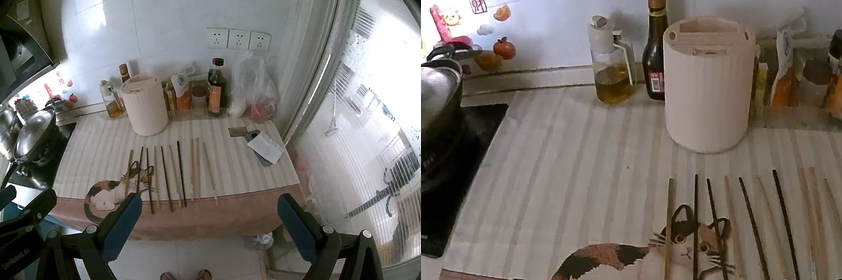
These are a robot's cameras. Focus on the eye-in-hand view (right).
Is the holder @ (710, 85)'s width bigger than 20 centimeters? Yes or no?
No.
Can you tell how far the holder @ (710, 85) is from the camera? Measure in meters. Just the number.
0.492
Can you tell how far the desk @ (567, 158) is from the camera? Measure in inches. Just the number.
23.8
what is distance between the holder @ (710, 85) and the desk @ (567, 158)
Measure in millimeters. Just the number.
293
